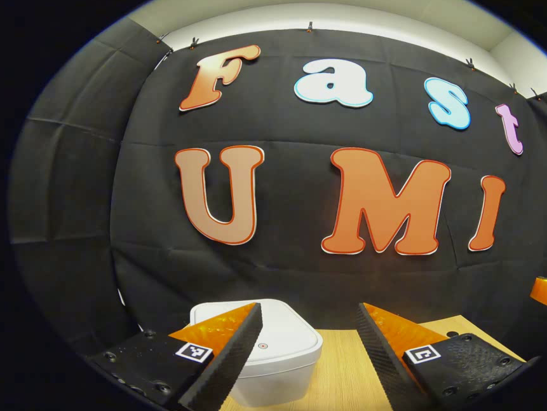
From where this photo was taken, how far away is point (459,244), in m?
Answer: Around 0.465 m.
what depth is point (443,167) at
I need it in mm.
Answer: Around 452 mm.
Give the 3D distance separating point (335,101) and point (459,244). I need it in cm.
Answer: Around 69.0 cm.
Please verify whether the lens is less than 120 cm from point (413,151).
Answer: Yes.
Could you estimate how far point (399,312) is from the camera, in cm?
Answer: Around 55.4 cm.
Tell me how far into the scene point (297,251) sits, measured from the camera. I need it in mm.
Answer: Around 593 mm.
